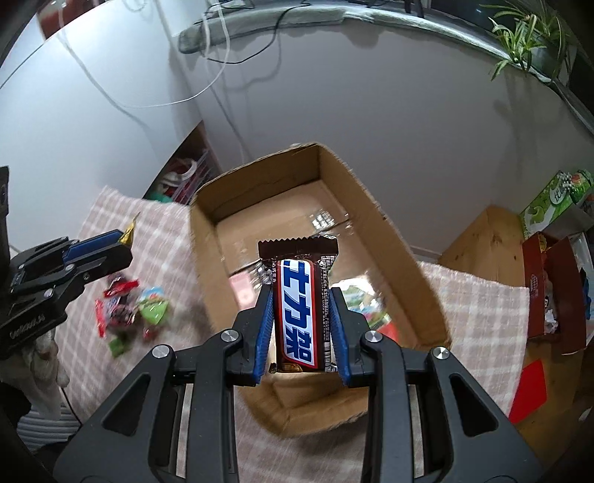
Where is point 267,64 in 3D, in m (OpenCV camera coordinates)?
(-0.072, -0.399, 0.427)

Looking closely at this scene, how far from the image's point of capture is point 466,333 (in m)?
0.189

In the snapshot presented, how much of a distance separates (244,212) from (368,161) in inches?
17.77

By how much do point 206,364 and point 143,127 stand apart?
0.614m

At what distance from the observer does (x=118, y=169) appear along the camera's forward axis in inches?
16.00

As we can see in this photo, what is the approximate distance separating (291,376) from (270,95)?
23.27 inches

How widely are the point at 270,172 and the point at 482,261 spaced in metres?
0.651

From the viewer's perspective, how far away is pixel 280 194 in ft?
0.964

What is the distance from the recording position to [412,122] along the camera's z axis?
17.36 inches

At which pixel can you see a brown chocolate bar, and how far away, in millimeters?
(299, 301), 106 millimeters

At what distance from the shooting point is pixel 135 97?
0.374 metres

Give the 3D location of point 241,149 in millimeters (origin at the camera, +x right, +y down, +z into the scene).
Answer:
(-194, -290, 729)

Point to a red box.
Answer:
[550,290]

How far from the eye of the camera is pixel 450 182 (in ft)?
1.769

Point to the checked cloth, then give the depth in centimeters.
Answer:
[479, 308], 19.8 centimeters

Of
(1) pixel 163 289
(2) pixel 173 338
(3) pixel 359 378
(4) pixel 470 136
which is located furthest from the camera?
(4) pixel 470 136

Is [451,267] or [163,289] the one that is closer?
[163,289]

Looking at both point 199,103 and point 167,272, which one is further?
point 199,103

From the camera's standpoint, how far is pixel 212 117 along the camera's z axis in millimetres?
626

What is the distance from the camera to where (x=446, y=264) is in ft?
2.595
